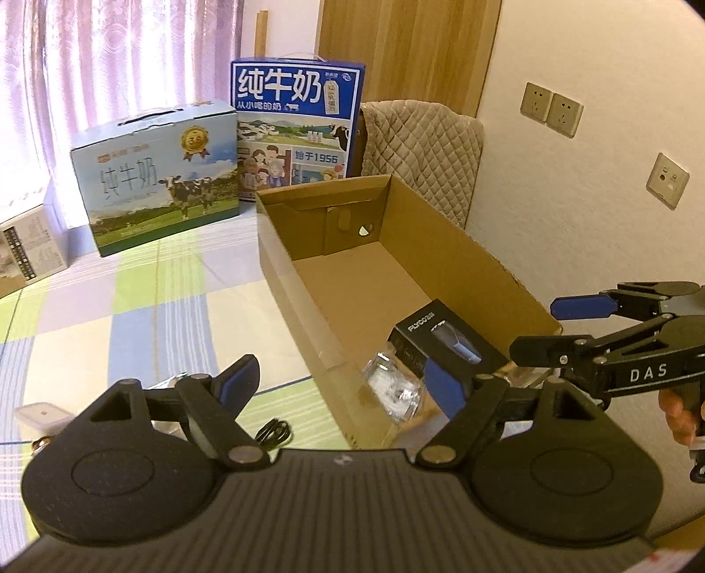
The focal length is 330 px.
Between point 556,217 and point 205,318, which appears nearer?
point 205,318

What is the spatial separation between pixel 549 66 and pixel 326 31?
535 millimetres

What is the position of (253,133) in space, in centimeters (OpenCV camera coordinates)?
(-15.9, -26.0, 52.6)

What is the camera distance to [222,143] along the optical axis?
18.56 inches

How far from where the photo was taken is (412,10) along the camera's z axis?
1.726 ft

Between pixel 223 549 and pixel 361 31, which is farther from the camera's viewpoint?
pixel 361 31

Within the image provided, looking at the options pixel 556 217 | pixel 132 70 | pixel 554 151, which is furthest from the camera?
pixel 132 70

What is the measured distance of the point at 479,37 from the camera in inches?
24.85

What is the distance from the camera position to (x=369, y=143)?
64.7 centimetres

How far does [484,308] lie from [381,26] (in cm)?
59.3

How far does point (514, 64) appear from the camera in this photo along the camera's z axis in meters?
0.634

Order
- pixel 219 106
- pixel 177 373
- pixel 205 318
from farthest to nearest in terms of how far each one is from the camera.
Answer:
pixel 219 106
pixel 205 318
pixel 177 373

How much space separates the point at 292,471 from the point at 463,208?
971 mm

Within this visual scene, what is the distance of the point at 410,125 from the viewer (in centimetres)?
68.3

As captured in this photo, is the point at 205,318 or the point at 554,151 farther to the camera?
the point at 554,151

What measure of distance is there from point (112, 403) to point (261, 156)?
55.6 cm

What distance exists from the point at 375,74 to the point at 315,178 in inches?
11.29

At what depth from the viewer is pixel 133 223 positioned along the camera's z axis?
0.458 meters

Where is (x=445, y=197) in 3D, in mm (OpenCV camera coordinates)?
(280, -229, 857)

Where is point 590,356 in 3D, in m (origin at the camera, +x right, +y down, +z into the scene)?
(0.125, 0.038, 0.129)

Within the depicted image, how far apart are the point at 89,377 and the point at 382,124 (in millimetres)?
689

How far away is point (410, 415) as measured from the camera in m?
0.320

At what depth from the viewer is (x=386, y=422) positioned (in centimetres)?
20.1
